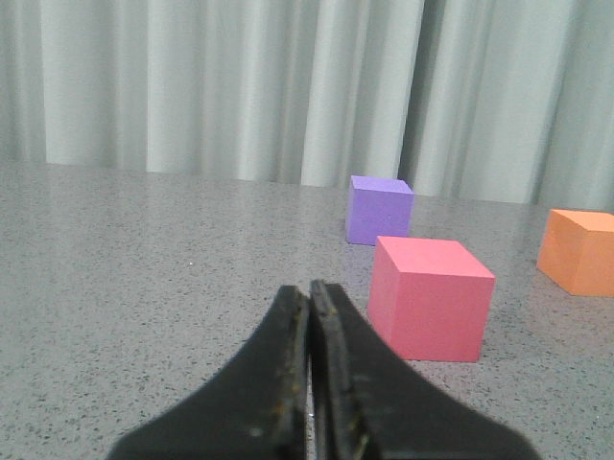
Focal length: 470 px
**Laying a cloth over one half of the frame, left or right, which half leaves the pinkish-red matte cube located at 432,289 uncovered?**
left

**Consider two claims. First: the orange cube located at 577,254 is farther from the lens than the pinkish-red matte cube located at 432,289. Second: the pinkish-red matte cube located at 432,289 is farther from the lens than the orange cube located at 577,254. Which one is wrong, the first claim or the second claim?**
the second claim

**A crop window starts centred on the image; to move it farther from the pinkish-red matte cube located at 432,289, should it slide right or left?**
left

**If a plate must go to the right of both the purple cube located at 380,203 and the orange cube located at 577,254 in the image, which one must it go beside, the purple cube located at 380,203 or the orange cube located at 577,254?**
the orange cube

**A tool is carried from the purple cube located at 380,203 straight over to the orange cube located at 577,254. Does it head left or right in the picture?**
right

**Cropping away the upper part of the picture bit by bit, which of the purple cube located at 380,203 or the pinkish-red matte cube located at 432,289 is the last to remain?**
the pinkish-red matte cube

